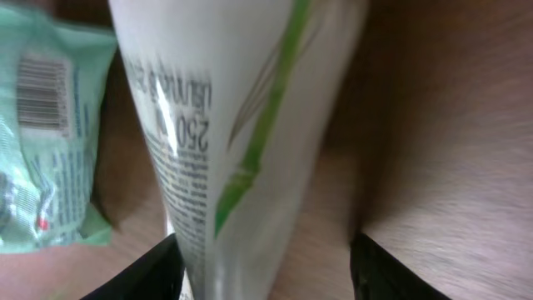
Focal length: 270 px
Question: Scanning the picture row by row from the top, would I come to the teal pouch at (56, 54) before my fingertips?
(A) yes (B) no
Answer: (A) yes

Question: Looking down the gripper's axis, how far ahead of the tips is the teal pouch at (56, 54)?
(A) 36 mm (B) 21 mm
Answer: (B) 21 mm

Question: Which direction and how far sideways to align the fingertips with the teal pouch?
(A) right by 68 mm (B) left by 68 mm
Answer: (B) left by 68 mm

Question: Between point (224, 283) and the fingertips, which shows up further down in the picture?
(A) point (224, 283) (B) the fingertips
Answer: (A) point (224, 283)

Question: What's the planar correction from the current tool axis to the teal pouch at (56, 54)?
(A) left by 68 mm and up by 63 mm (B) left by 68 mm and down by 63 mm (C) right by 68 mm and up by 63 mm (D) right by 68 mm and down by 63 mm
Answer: (A) left by 68 mm and up by 63 mm

